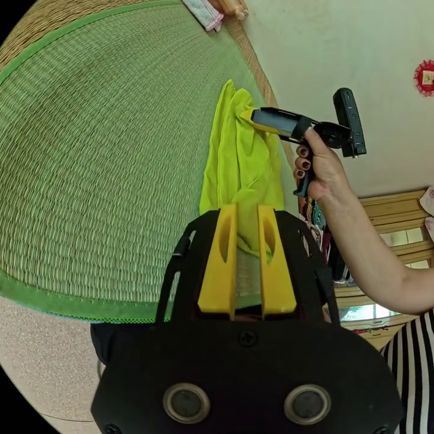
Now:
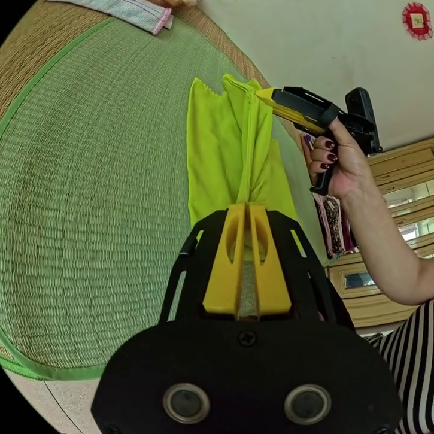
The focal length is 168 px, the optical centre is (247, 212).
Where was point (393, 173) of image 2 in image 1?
[377, 217]
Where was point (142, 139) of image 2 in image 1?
[180, 105]
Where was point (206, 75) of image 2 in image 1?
[235, 82]
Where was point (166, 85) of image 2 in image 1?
[205, 75]
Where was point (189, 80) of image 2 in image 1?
[222, 80]
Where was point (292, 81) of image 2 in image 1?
[301, 113]
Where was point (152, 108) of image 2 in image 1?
[192, 87]
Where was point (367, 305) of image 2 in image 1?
hidden
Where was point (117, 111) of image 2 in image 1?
[167, 75]
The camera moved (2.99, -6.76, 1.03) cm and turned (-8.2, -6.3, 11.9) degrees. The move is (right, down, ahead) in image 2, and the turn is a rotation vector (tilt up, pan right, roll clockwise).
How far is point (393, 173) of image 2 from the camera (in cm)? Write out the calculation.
Same point in image 1: (377, 217)
Lens distortion: too large to triangulate
Depth ≈ 149.4 cm
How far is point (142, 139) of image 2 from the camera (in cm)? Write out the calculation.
Same point in image 1: (180, 105)
Lens distortion: too large to triangulate
Depth ≈ 18.6 cm
